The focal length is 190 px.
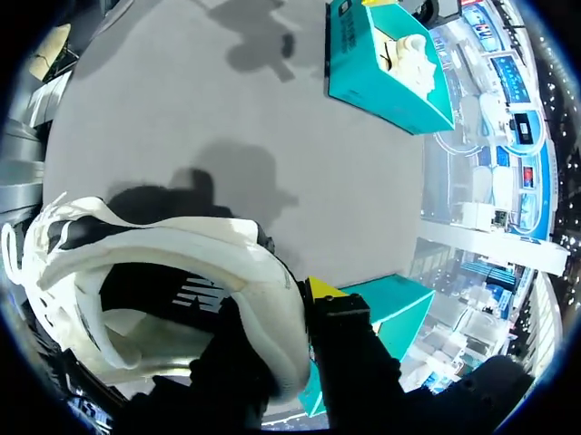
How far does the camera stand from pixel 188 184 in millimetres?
262

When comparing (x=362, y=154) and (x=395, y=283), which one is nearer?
(x=362, y=154)

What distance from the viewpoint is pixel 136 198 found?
8.99 inches

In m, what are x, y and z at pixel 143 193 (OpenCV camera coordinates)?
(-0.236, -0.025, 0.233)

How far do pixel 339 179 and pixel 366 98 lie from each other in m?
0.175

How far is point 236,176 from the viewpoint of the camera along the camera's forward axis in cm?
29.0

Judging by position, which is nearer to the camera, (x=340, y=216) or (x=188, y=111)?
(x=188, y=111)

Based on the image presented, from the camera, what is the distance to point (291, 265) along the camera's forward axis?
0.346 m

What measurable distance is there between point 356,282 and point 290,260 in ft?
0.617

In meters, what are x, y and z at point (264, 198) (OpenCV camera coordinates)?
(-0.049, -0.017, 0.312)

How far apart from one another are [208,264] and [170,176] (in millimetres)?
252

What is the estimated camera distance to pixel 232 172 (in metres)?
0.287

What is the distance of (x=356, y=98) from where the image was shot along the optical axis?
319mm

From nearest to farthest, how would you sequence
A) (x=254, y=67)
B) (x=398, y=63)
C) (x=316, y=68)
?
(x=254, y=67)
(x=316, y=68)
(x=398, y=63)

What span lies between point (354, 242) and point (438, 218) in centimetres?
40.0

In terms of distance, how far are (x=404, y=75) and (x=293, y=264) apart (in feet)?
1.697

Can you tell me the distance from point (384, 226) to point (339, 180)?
17.2 centimetres

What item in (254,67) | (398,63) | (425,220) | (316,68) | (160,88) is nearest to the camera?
(160,88)

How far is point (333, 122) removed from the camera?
342 millimetres

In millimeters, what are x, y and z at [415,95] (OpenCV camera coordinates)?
(214, -202, 248)

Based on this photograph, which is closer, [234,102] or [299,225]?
[234,102]

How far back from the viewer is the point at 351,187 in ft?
1.230

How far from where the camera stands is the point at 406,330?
1.298ft
